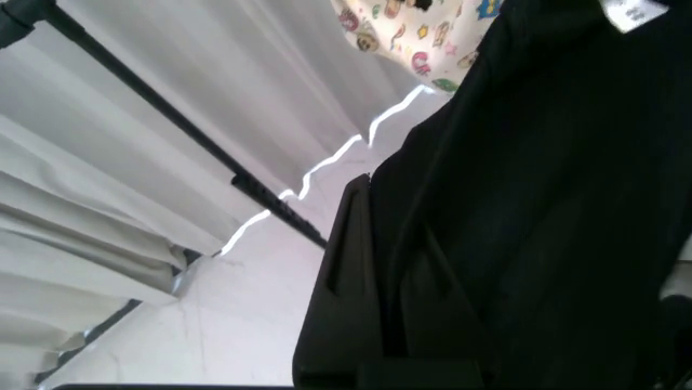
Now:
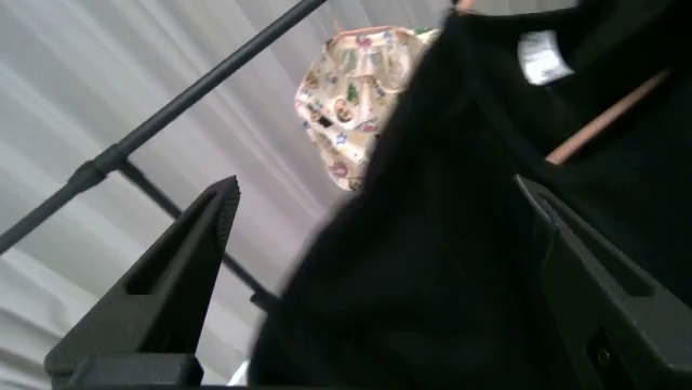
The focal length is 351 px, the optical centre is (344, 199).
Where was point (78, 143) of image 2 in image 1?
out of view
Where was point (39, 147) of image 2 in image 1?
out of view
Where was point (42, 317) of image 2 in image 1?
[35, 177]
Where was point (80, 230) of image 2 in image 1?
[51, 87]
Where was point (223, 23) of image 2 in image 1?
out of view
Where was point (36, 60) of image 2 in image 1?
out of view
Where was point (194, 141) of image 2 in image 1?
out of view
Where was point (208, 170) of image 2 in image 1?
[189, 26]
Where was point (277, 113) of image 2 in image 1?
out of view
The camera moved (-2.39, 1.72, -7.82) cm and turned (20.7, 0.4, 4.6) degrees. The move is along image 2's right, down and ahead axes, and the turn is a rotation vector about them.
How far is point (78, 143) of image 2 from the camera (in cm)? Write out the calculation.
Match in image 1: out of view, so can't triangulate
Depth by eye ≈ 109.5 cm
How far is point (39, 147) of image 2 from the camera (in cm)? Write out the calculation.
Match in image 1: out of view, so can't triangulate
Depth by eye ≈ 105.1 cm
